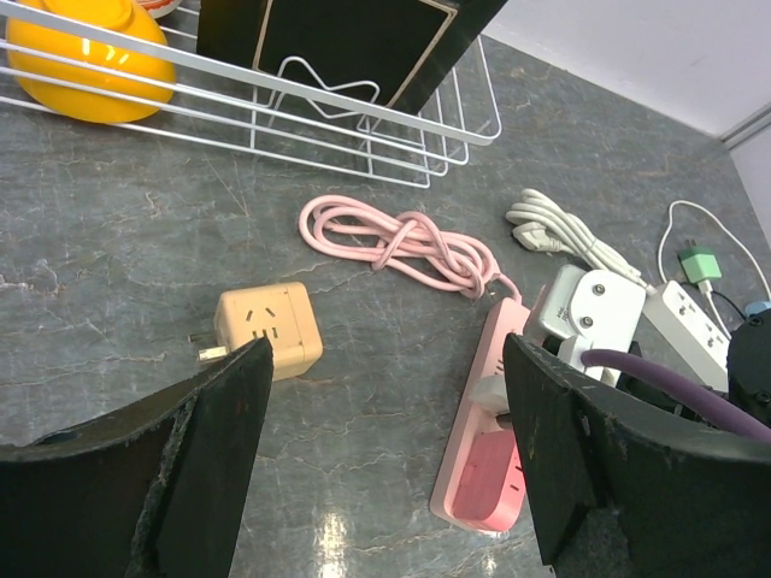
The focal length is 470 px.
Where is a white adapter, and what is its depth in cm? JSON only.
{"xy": [676, 316], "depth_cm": 53.7}
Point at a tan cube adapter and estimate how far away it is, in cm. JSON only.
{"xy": [274, 312], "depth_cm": 30.8}
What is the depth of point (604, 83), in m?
0.76
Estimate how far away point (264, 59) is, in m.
0.37
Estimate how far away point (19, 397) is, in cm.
28.0
